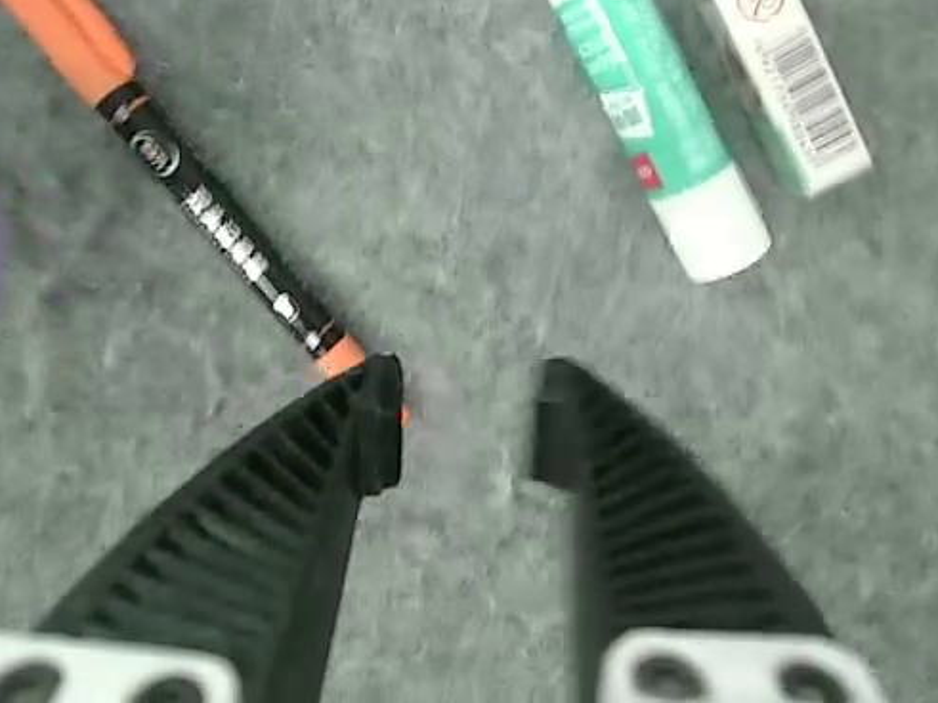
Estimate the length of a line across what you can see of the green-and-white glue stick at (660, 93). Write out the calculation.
Actual size ≈ 1.9 cm
Opposite edges: (610, 119), (692, 78)
Size in the image = √((692 − 610)² + (119 − 78)²) = 92 px
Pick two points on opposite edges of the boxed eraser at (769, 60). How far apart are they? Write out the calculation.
Actual size ≈ 1.6 cm
Opposite edges: (744, 73), (816, 37)
Size in the image = √((816 − 744)² + (73 − 37)²) = 80 px
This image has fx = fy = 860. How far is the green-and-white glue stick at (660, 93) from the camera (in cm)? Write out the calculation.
Distance = focal length × actual size / size in the image = 860 × 1.9 / 92 = 17.8 cm
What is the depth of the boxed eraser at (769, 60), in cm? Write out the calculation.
Distance = focal length × actual size / size in the image = 860 × 1.6 / 80 = 17.2 cm
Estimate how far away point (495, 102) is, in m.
0.199
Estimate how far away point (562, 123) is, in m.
0.200
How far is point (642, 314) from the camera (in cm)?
20.8
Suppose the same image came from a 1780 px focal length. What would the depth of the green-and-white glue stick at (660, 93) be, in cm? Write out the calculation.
Distance = focal length × actual size / size in the image = 1780 × 1.9 / 92 = 36.8 cm
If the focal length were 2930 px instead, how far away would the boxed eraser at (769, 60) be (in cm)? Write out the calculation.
Distance = focal length × actual size / size in the image = 2930 × 1.6 / 80 = 58.6 cm
